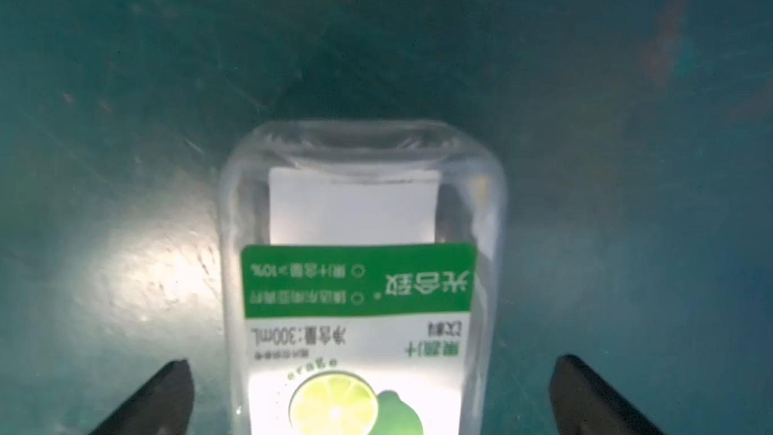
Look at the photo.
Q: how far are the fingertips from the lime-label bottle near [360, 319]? 1.8 cm
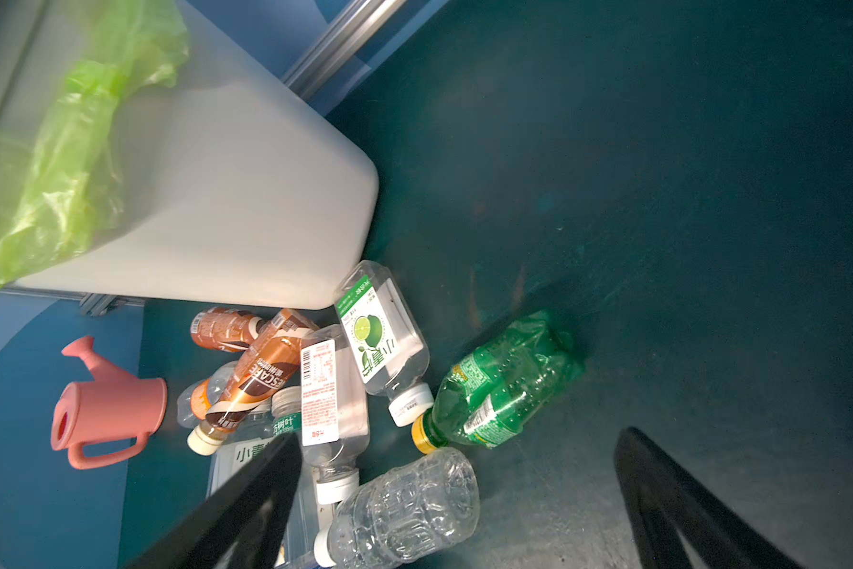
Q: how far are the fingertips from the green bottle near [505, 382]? 15.6 cm
